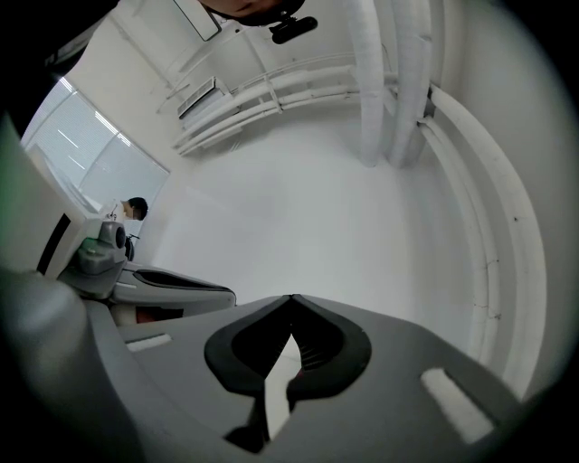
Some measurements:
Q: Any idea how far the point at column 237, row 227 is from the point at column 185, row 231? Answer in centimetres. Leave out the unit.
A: 83.7
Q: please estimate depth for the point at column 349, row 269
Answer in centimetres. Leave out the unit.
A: 65.9
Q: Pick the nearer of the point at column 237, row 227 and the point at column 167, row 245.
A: point at column 237, row 227
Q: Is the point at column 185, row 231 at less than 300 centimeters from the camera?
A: Yes.
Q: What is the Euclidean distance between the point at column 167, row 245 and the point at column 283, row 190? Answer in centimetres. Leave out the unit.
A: 163.9
